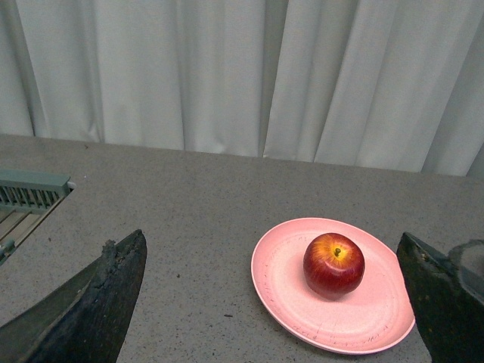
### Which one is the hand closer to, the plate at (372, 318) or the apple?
the apple

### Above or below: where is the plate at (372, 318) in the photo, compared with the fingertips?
below

